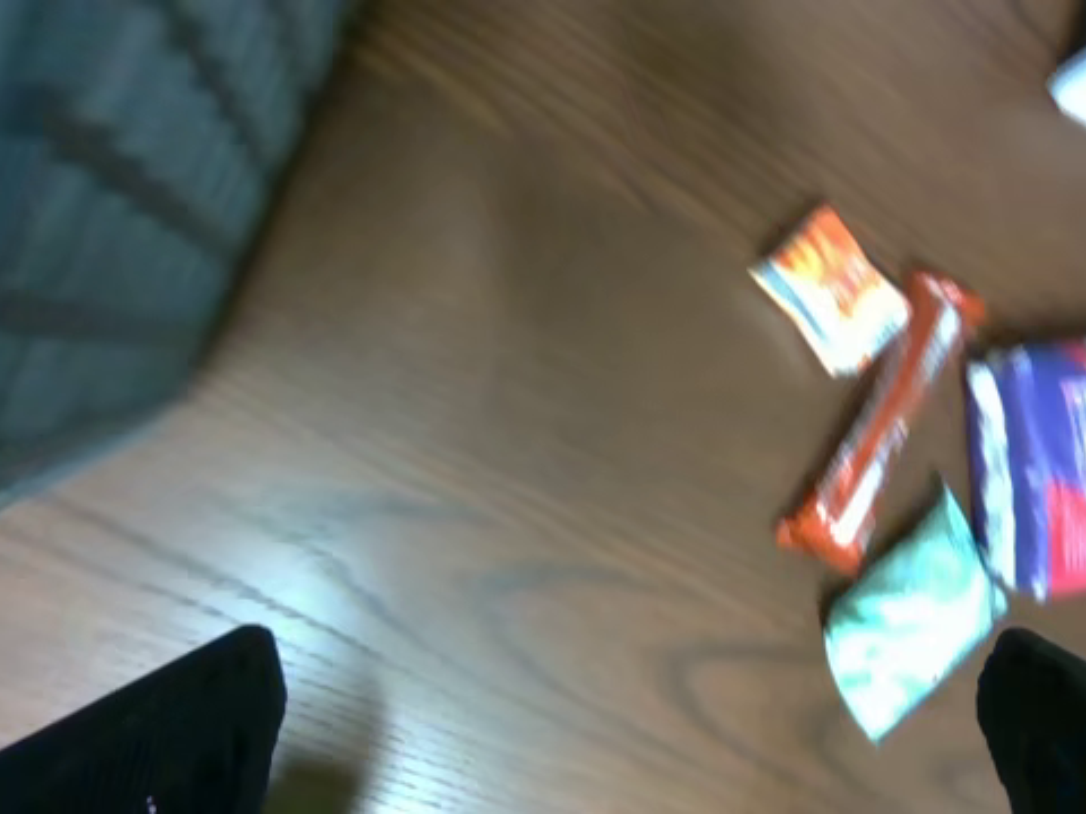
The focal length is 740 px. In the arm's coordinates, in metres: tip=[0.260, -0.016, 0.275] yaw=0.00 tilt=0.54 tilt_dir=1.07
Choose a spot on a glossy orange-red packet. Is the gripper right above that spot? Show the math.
Glossy orange-red packet: at (826, 530)
Going straight down, the gripper lands at: (468, 479)
Error right in the picture ≈ 0.189 m
Error up in the picture ≈ -0.028 m
Picture right, in the arm's axes = (cos(yaw), sin(yaw)) = (cos(0.00), sin(0.00)) = (1.000, 0.000)
Picture up, in the arm's axes = (-sin(yaw), cos(yaw)) = (0.000, 1.000)
Move = error right * picture right + error up * picture up = 0.189 * (1.000, 0.000) + (-0.028) * (0.000, 1.000) = (0.189, -0.028) m
Target = tip + move = (0.260, -0.016) + (0.189, -0.028) = (0.449, -0.044) m
Length of the move = sqrt(0.189^2 + (-0.028)^2) = 0.191 m
Lined up (within 0.02 m)? 0.191 >= 0.02, so no
